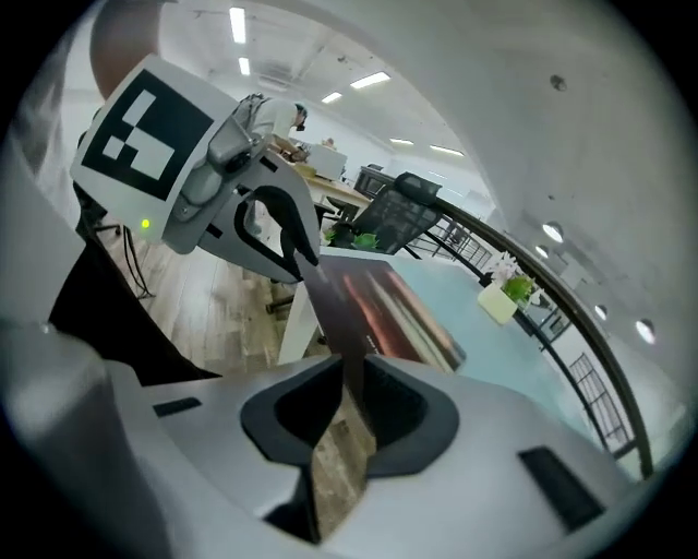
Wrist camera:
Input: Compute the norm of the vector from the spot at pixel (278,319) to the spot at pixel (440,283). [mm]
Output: 885 mm
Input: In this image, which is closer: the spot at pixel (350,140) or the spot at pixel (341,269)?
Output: the spot at pixel (341,269)
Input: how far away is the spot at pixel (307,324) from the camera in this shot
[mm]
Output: 311 mm
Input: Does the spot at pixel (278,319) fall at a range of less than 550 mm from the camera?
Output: no
